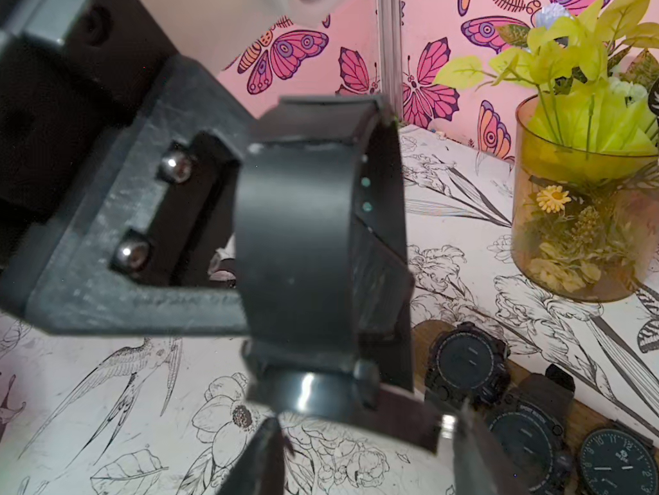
If you faced the camera, which of your ears, right or left, would be nearer to the black watch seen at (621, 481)?
=> Left.
Could the gripper sweep through the whole right half of the photo and hit the black watch?
=> Yes.
